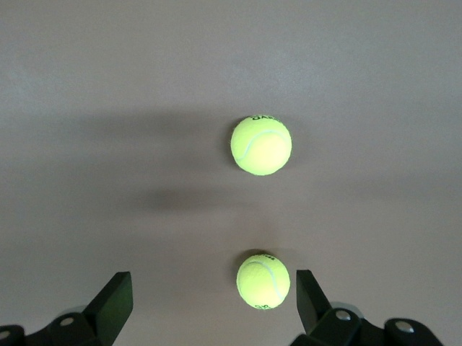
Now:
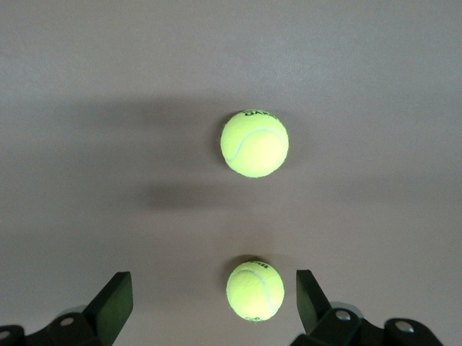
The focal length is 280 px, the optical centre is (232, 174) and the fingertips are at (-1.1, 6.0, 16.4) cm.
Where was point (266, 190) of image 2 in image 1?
[271, 188]
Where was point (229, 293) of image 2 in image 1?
[239, 283]
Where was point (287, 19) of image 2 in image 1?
[288, 35]
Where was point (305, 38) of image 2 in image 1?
[304, 51]
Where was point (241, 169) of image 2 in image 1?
[249, 168]
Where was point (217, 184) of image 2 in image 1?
[227, 183]
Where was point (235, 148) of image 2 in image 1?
[244, 149]
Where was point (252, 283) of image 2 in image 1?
[260, 273]
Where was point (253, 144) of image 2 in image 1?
[261, 145]
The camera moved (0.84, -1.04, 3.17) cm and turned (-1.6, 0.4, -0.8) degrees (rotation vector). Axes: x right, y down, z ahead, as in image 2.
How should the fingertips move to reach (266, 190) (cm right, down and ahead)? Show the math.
In image 1: (271, 188)
Lens distortion: small
With the camera's turn undone = (271, 188) rotated by (1.6, -0.4, 0.8) degrees = (269, 181)
Parallax in y = 181 - 190 = -9 px, too small to triangulate
Depth by eye ~ 32.9 cm
Right of the camera = (x - centre x) * depth / focal length = (266 - 232) * 32.9 / 280 = 4.0 cm
Down from the camera = (y - centre y) * depth / focal length = (190 - 174) * 32.9 / 280 = 1.9 cm
From the fingertips = (right, down, depth) - fingertips = (4.0, 1.9, 32.9) - (-1.1, 6.0, 16.4) = (5.1, -4.1, 16.5) cm
Is that point where the fingertips would close? no
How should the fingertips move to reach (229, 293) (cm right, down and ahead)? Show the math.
In image 1: (239, 283)
Lens distortion: small
With the camera's turn undone = (239, 283) rotated by (1.6, -0.4, 0.8) degrees = (236, 274)
Parallax in y = 274 - 293 = -19 px
Pixels from centre = 274 - 174 = 100 px
Depth = (focal length * move down - pixels from centre * move ahead) / parallax = (280 * (-1.04) - 100 * 3.17) / (-19) = (-291.2 - 317) / (-19) = -608.2 / (-19) = 32.0 cm
Right of the camera ~ -0.3 cm
Down from the camera ~ 13.8 cm
From the fingertips = (right, down, depth) - fingertips = (-0.3, 13.8, 32.0) - (-1.1, 6.0, 16.4) = (0.8, 7.8, 15.6) cm
Is that point where the fingertips would close? no
